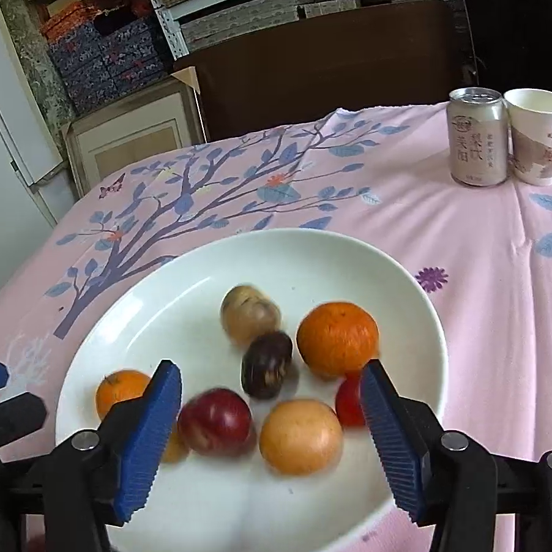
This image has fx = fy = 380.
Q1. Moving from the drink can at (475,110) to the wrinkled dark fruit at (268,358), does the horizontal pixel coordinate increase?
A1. no

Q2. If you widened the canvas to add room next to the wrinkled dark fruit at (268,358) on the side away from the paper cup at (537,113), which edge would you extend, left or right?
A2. left

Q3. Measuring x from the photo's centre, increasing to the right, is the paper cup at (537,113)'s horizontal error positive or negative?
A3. positive

